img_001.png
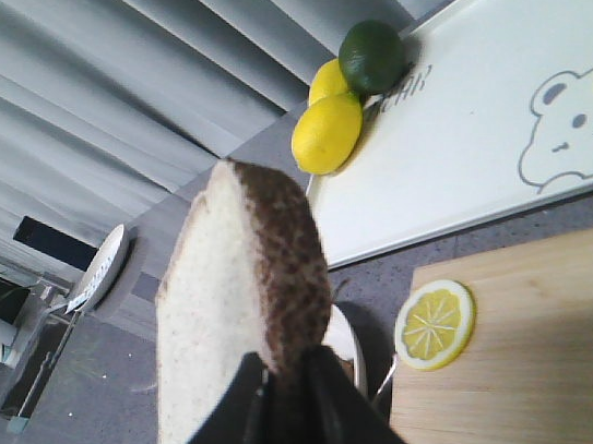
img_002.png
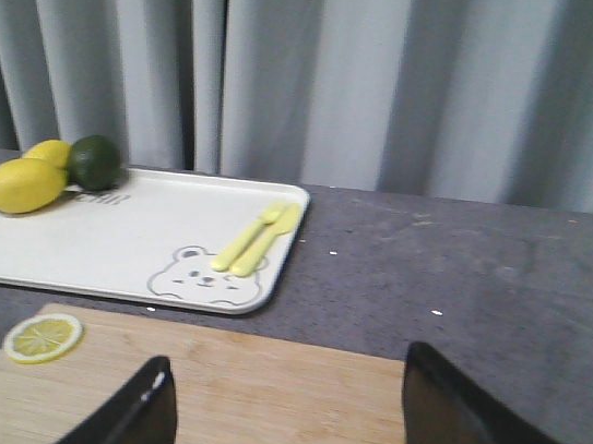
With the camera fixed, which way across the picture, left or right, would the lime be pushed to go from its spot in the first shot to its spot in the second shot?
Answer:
left
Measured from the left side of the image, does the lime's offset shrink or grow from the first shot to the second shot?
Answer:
shrink
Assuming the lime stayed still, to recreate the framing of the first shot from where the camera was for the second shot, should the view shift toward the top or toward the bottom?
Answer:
toward the bottom
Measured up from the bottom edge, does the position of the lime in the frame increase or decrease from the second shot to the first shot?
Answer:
increase
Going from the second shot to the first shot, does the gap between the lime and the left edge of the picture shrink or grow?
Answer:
grow
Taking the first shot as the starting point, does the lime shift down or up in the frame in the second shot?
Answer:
down
